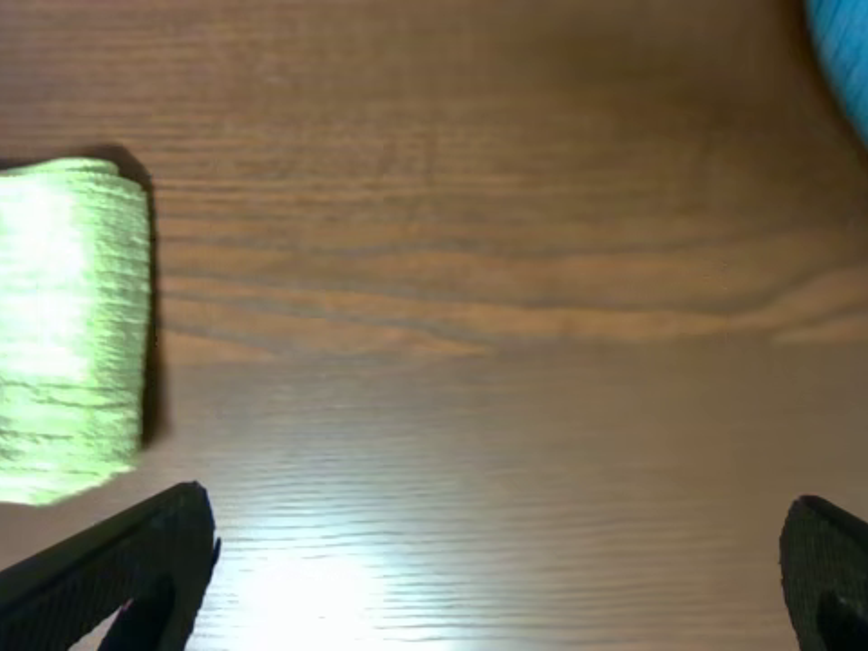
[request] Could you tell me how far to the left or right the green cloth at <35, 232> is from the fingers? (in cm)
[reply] 21.0 cm left
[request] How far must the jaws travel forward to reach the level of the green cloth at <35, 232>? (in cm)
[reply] 18.5 cm
